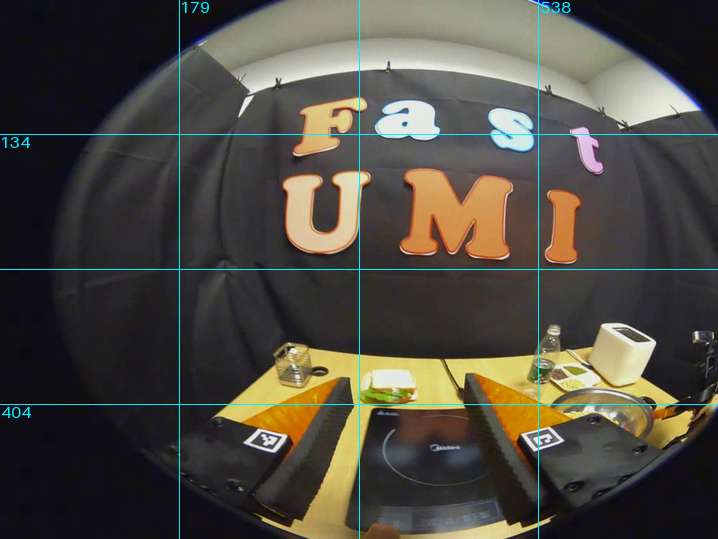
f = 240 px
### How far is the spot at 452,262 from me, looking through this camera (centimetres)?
I'd estimate 67 centimetres.

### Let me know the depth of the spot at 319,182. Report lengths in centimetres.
Its depth is about 72 centimetres.

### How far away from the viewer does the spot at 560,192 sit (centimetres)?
That's 55 centimetres.

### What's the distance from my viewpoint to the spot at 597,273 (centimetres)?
Depth: 54 centimetres.

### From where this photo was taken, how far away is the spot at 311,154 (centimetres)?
About 72 centimetres.

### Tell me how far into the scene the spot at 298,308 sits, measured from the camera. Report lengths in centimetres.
81 centimetres, roughly.

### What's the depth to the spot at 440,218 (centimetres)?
About 66 centimetres from the camera.

